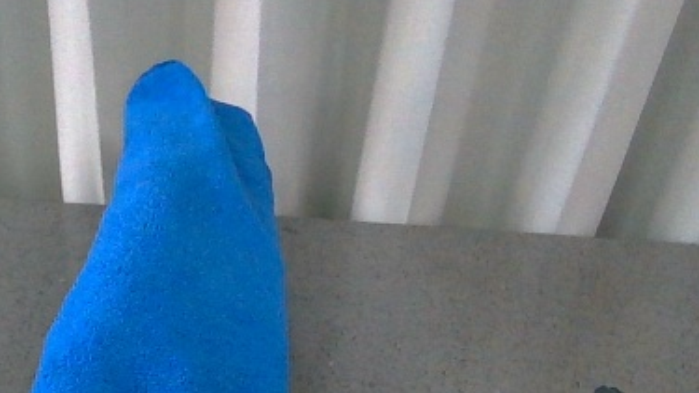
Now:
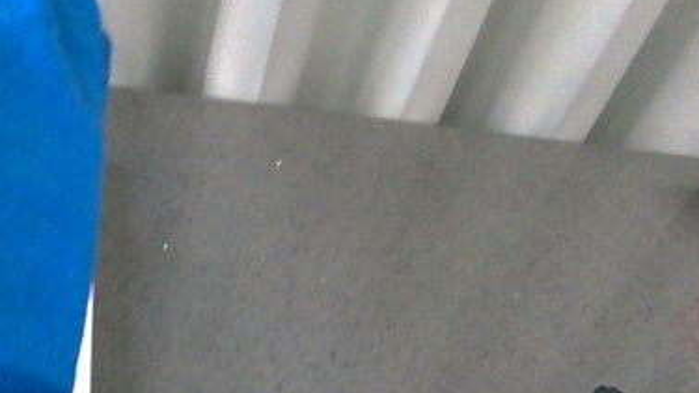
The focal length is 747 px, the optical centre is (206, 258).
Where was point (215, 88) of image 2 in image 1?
[364, 212]
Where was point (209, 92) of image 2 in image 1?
[359, 215]
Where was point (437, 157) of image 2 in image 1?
[600, 269]
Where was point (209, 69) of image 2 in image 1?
[358, 194]
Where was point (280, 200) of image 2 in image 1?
[442, 316]
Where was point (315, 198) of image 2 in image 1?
[478, 313]
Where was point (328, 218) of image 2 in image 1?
[494, 333]
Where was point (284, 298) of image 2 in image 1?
out of view
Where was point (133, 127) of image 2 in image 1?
[289, 252]
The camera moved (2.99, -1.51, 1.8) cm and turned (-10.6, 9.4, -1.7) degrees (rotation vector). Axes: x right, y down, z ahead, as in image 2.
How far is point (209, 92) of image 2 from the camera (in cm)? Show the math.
Match in image 1: (359, 215)
Lens distortion: small
Without the rotation = (359, 215) rotated by (10.6, -9.4, 1.7) degrees = (240, 78)
Parallax in x = 240 - 209 = 31 px
Pixels from centre = 240 - 206 = 34 px
Depth = (focal length * move right - pixels from centre * move ahead) / parallax = (747 * 2.99 - 34 * 1.8) / 31 = (2233.53 - 61.2) / 31 = 2172.33 / 31 = 70.1 cm
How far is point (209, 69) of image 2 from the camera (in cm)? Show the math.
Match in image 1: (358, 194)
Lens distortion: small
Without the rotation = (358, 194) rotated by (10.6, -9.4, 1.7) degrees = (240, 56)
Parallax in x = 240 - 209 = 31 px
Pixels from centre = 240 - 206 = 34 px
Depth = (focal length * move right - pixels from centre * move ahead) / parallax = (747 * 2.99 - 34 * 1.8) / 31 = (2233.53 - 61.2) / 31 = 2172.33 / 31 = 70.1 cm
